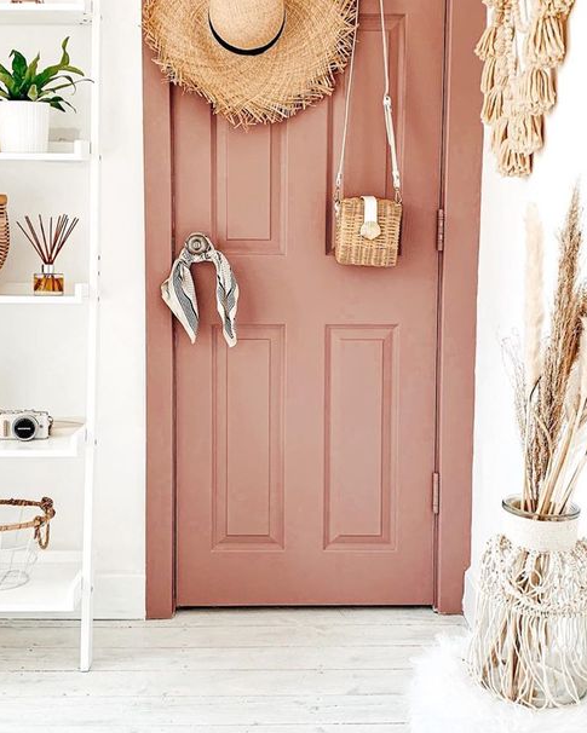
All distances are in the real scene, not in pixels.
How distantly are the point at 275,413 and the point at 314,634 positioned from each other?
0.63 metres

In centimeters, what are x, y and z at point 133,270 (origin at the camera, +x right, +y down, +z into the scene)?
(-46, -27, 275)

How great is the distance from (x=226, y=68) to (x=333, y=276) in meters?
0.65

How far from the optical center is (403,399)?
2833 mm

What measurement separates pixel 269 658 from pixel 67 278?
1.19 m

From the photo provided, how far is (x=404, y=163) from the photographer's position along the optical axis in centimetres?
274

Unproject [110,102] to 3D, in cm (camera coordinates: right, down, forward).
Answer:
(-51, -74, 268)

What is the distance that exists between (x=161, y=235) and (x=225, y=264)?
21 cm

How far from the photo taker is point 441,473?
284 centimetres

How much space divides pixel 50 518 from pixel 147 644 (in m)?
0.43

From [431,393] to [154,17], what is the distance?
1.31m

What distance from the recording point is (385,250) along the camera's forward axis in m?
2.62

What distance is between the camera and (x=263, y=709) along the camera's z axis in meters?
2.33

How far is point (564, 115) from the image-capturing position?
2.05 metres

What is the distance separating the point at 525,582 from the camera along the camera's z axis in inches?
59.5

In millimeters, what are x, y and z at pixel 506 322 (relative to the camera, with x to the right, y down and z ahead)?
(553, -116, 2539)

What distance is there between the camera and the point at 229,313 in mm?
2680

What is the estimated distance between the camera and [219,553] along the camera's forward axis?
2864mm
